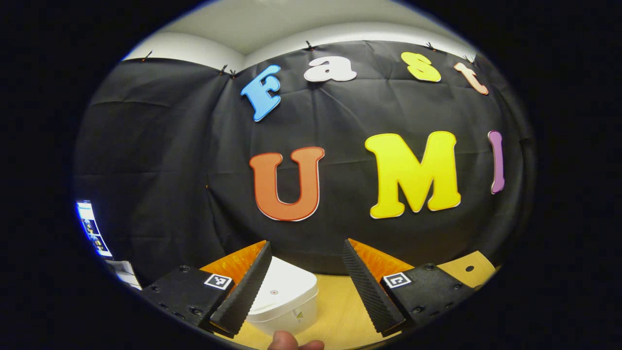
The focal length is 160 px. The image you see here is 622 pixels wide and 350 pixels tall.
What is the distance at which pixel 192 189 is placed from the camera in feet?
1.901

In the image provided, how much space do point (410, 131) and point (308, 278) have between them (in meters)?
0.557

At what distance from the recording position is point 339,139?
50.5 cm

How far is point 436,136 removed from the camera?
1.237ft

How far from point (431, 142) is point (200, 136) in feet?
3.252

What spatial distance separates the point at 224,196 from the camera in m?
0.620

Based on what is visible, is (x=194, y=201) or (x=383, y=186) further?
(x=194, y=201)

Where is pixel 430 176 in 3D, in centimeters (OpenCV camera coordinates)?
(38.1, -1.0, 38.6)

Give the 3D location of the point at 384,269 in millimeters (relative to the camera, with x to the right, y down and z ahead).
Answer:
(51, 70, 81)

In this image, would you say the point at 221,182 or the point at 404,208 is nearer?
the point at 404,208

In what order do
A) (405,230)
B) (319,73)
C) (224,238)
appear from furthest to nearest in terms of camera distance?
(224,238) → (319,73) → (405,230)

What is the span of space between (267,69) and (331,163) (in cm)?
71.1

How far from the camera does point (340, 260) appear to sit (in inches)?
19.29

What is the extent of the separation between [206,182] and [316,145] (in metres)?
0.564

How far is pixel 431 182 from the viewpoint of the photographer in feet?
1.259

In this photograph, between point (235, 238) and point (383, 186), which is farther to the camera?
point (235, 238)

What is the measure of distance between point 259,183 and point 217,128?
0.432 metres

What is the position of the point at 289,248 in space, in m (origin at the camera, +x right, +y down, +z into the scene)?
(-0.079, 0.304, 0.545)

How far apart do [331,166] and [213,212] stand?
0.610 m

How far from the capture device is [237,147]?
25.22 inches

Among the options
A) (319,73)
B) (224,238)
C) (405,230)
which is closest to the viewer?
(405,230)

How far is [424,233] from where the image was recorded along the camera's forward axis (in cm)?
38.3

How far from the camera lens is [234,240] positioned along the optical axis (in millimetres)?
642
